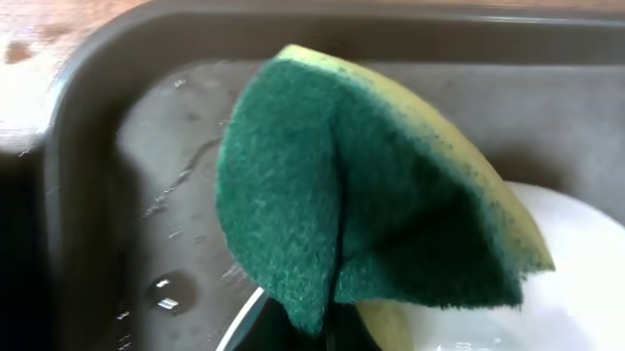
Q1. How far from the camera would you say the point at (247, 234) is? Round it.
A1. roughly 0.08 m

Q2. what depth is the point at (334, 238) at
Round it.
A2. roughly 0.08 m

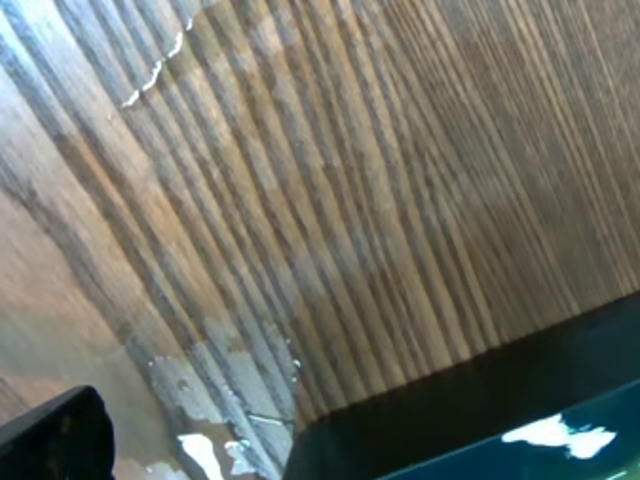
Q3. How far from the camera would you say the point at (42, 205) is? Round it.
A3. roughly 0.19 m

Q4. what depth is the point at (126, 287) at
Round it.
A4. roughly 0.20 m

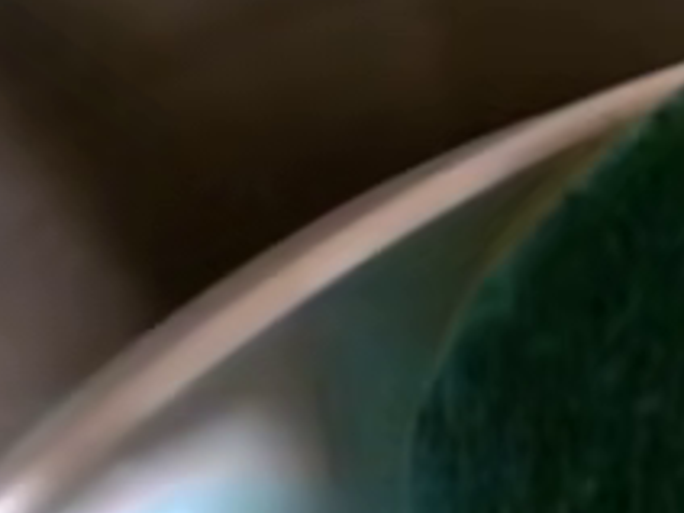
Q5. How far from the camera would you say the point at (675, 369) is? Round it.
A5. roughly 0.07 m

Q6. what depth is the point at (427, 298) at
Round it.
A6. roughly 0.08 m

